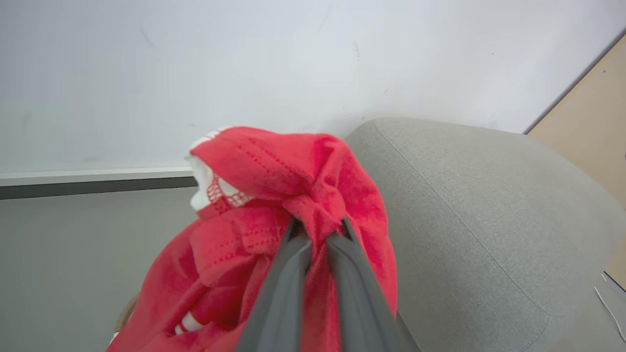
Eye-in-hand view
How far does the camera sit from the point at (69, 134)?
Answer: approx. 44.5 cm
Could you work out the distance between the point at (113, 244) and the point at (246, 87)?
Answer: approx. 44.7 cm
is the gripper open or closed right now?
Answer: it's mostly closed, with its jaws pinching some fabric.
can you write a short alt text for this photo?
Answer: a gripper holds up a bunched red garment with white trim beside a grey upholstered piece of furniture.
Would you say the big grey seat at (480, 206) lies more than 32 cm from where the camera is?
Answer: yes
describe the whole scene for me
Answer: two dark gripper jaws are holding a crumpled red piece of clothing with some white trim. behind it there's a plain pale wall and a greyish floor, with a rounded grey upholstered piece of furniture on the right. a light wood-coloured surface shows at the far right edge.
